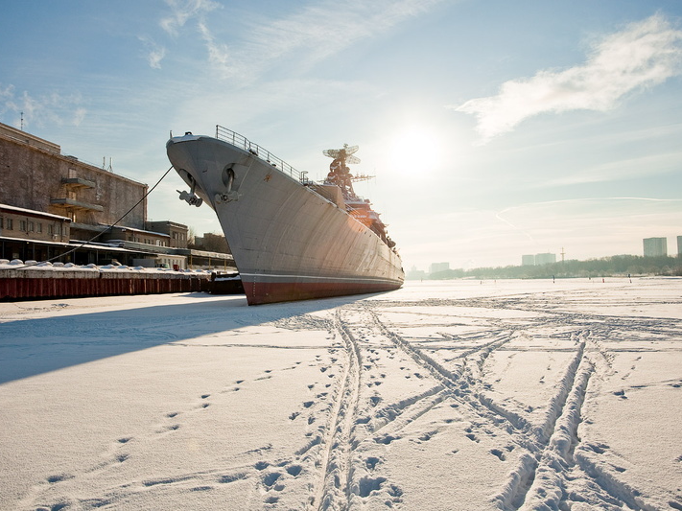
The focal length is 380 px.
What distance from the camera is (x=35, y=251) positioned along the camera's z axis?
30.8 meters

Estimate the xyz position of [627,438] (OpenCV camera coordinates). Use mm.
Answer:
(2154, 1375, 2852)

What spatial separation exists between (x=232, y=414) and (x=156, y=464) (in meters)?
0.94

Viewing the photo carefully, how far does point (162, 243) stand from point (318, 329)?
147ft

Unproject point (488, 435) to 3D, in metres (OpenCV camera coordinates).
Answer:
(1.16, 1.42, 2.98)

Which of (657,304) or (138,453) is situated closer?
(138,453)

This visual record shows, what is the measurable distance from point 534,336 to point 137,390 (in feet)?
23.2

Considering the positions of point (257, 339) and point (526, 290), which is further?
point (526, 290)

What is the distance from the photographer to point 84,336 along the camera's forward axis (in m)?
7.94

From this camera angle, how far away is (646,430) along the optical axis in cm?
299

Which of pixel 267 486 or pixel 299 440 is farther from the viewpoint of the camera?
pixel 299 440

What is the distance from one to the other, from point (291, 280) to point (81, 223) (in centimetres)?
3546

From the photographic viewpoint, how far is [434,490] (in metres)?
2.24

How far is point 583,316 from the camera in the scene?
10.9 meters

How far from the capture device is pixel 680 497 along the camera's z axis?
2127 mm

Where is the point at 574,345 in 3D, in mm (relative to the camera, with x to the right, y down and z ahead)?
(4008, 1549, 6528)

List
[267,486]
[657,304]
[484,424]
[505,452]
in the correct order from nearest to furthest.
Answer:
[267,486], [505,452], [484,424], [657,304]

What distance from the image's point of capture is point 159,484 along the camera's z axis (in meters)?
2.26

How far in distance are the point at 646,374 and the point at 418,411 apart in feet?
10.5

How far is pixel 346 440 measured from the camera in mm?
2885

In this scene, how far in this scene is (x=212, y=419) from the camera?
3281 mm

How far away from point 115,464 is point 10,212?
36111 millimetres

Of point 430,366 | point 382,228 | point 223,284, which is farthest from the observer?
point 382,228
